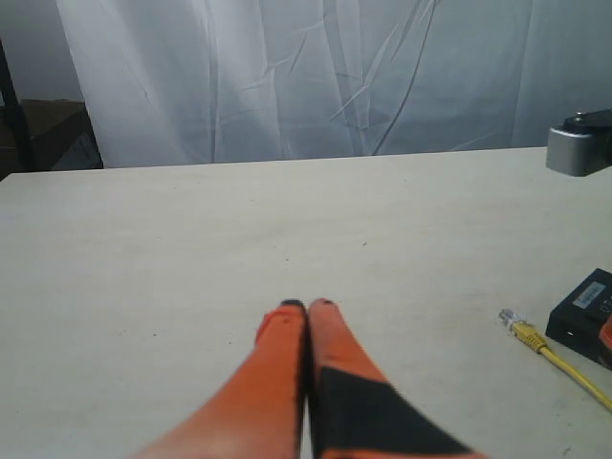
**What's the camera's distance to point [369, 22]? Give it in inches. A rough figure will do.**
30 inches

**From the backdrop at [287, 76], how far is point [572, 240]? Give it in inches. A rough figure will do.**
20 inches

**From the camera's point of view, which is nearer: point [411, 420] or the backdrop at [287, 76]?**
Point [411, 420]

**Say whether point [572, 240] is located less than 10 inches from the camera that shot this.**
No

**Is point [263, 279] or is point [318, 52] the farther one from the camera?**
Point [318, 52]

